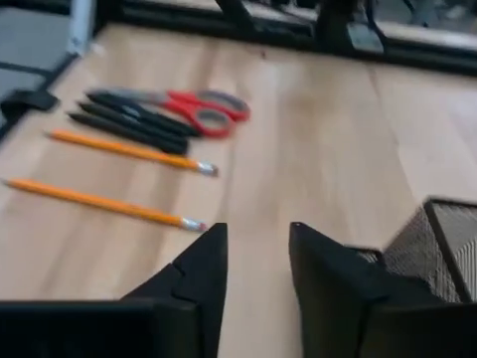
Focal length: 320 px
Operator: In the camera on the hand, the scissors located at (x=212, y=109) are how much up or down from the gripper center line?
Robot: up: 0.3 centimeters
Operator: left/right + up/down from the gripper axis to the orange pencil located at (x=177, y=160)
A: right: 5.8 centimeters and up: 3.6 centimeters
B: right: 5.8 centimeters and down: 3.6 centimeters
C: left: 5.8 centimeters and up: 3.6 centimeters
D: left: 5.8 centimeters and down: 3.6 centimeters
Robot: D
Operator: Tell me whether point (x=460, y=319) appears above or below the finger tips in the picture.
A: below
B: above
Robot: A
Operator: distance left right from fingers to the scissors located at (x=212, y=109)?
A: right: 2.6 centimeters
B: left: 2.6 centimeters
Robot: B
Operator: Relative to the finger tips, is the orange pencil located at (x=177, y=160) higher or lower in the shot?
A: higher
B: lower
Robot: A
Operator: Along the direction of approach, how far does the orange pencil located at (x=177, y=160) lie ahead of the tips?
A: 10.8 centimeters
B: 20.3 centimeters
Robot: B
